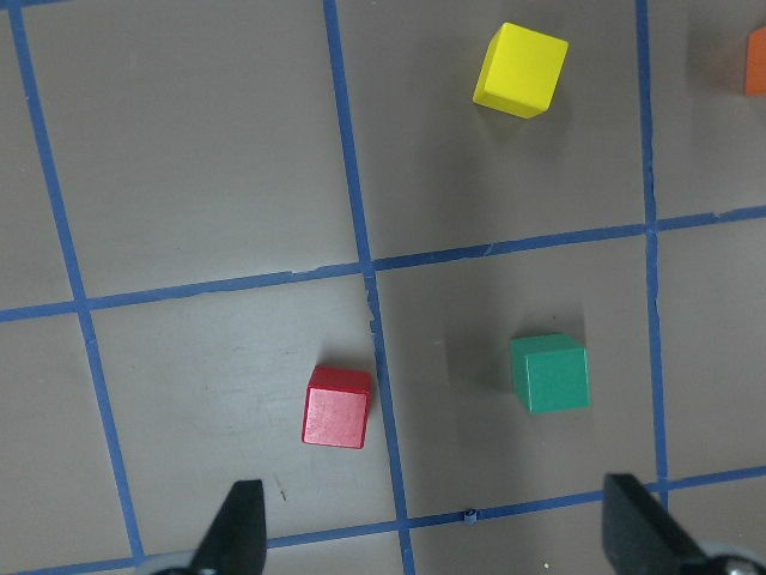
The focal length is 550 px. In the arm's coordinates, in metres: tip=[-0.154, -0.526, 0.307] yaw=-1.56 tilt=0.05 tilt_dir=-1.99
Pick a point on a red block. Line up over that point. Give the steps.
Red block: pixel (336, 412)
Spot straight below the gripper: (388, 309)
Gap right in the picture: about -0.043 m
Gap up in the picture: about -0.072 m
Picture right, in the arm's axes = (cos(yaw), sin(yaw)) = (cos(-1.56), sin(-1.56)) = (0.011, -1.000)
Picture up, in the arm's axes = (-sin(yaw), cos(yaw)) = (1.000, 0.011)
Move = gap right * picture right + gap up * picture up = -0.043 * (0.011, -1.000) + (-0.072) * (1.000, 0.011) = (-0.072, 0.042) m
Target = tip + move = (-0.154, -0.526) + (-0.072, 0.042) = (-0.226, -0.484) m
Length of the move = sqrt((-0.072)^2 + 0.042^2) = 0.083 m
Lined up before moving (within 0.02 m)? 0.083 >= 0.02, so no
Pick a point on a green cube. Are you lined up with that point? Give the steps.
Green cube: pixel (548, 364)
Spot straight below the gripper: (388, 309)
Gap right in the picture: about 0.123 m
Gap up in the picture: about -0.038 m
Picture right, in the arm's axes = (cos(yaw), sin(yaw)) = (cos(-1.56), sin(-1.56)) = (0.011, -1.000)
Picture up, in the arm's axes = (-sin(yaw), cos(yaw)) = (1.000, 0.011)
Move = gap right * picture right + gap up * picture up = 0.123 * (0.011, -1.000) + (-0.038) * (1.000, 0.011) = (-0.037, -0.123) m
Target = tip + move = (-0.154, -0.526) + (-0.037, -0.123) = (-0.191, -0.649) m
Length of the move = sqrt((-0.037)^2 + (-0.123)^2) = 0.128 m
Lined up (within 0.02 m)? 0.128 >= 0.02, so no
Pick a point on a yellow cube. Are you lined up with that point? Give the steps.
Yellow cube: pixel (524, 59)
Spot straight below the gripper: (388, 309)
Gap right in the picture: about 0.097 m
Gap up in the picture: about 0.186 m
Picture right, in the arm's axes = (cos(yaw), sin(yaw)) = (cos(-1.56), sin(-1.56)) = (0.011, -1.000)
Picture up, in the arm's axes = (-sin(yaw), cos(yaw)) = (1.000, 0.011)
Move = gap right * picture right + gap up * picture up = 0.097 * (0.011, -1.000) + 0.186 * (1.000, 0.011) = (0.187, -0.095) m
Target = tip + move = (-0.154, -0.526) + (0.187, -0.095) = (0.033, -0.621) m
Length of the move = sqrt(0.187^2 + (-0.095)^2) = 0.210 m
Lined up (within 0.02 m)? 0.210 >= 0.02, so no
